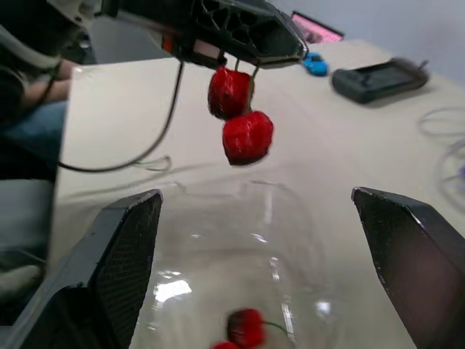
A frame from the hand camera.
### Give your best guess for how wide the red cherry @ (x=228, y=91) is. (Unit: inches) Digits only.
0.8

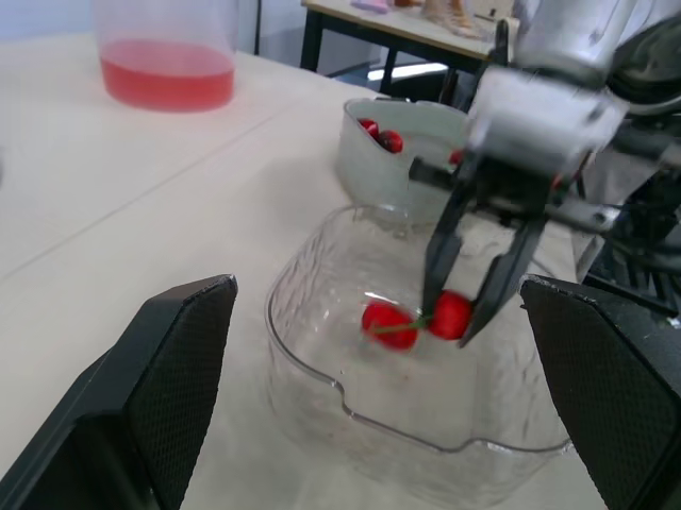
### Give your best guess for how wide the cherry @ (x=450, y=321) is. (Unit: inches) Digits only.
0.7

